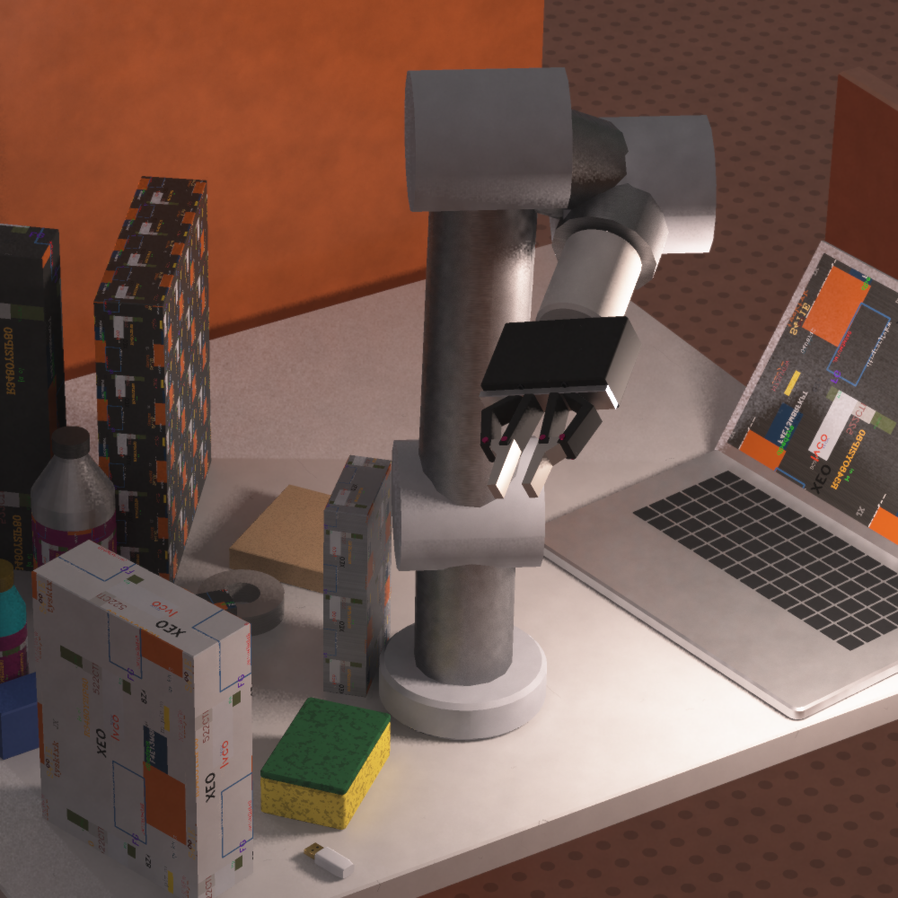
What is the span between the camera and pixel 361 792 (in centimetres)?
289.3

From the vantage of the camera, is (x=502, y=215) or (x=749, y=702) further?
(x=749, y=702)

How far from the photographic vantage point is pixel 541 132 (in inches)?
104.11

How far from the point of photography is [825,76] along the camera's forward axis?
5.51m

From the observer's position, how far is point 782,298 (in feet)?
16.20

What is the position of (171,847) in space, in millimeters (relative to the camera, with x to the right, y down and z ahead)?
(-203, 291, 2778)

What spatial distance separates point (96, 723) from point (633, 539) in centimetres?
60.6

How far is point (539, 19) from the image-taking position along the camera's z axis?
11.827 feet

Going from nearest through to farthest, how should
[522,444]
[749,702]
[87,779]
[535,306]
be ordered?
[522,444]
[87,779]
[749,702]
[535,306]

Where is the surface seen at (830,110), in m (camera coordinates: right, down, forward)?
(0.542, -0.481, 5.412)

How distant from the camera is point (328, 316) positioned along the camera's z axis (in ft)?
11.63

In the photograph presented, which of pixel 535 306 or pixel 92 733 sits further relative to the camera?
pixel 535 306

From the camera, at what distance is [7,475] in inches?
122.83

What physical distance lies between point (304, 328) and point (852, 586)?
643mm

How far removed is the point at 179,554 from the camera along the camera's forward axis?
124.85 inches

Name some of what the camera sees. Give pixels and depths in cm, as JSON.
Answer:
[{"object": "sponge", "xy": [325, 763], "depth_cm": 287.6}]

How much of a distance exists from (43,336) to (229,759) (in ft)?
1.52

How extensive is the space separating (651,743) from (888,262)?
1640 millimetres
